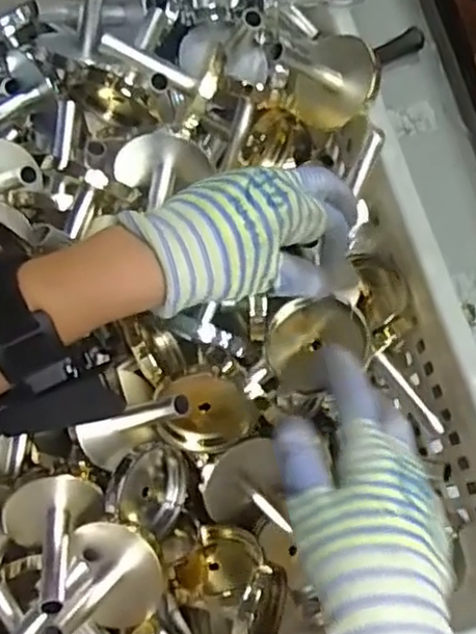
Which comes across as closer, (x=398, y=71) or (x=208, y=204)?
(x=208, y=204)

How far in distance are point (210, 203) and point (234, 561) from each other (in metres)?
0.253

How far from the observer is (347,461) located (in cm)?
34.2

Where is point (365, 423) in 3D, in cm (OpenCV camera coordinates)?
(6.4, 5.4, 35.2)

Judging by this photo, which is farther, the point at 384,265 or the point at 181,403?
the point at 384,265

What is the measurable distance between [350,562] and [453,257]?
328 millimetres

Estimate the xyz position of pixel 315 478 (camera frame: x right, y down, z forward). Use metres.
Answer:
(0.038, 0.080, 0.347)

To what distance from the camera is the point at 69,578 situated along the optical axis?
0.398 meters

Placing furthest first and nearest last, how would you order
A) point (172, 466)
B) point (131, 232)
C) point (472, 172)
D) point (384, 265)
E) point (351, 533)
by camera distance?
point (472, 172), point (384, 265), point (172, 466), point (131, 232), point (351, 533)

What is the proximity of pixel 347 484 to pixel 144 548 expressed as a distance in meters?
0.157

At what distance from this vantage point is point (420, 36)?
2.046 feet

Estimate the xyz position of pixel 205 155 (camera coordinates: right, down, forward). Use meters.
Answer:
(-0.022, -0.107, 0.458)

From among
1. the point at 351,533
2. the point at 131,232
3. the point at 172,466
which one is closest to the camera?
the point at 351,533

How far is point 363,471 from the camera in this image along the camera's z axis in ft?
1.102

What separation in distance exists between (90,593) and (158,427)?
10.9 centimetres

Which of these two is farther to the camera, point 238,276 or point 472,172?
point 472,172

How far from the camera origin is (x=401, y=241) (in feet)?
1.512

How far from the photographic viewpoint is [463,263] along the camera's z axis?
565mm

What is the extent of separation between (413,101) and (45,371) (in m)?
0.408

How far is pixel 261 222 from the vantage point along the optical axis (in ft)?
1.181

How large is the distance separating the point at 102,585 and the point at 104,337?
166 millimetres

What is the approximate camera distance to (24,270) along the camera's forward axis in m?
0.369

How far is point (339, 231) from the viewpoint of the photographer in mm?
406
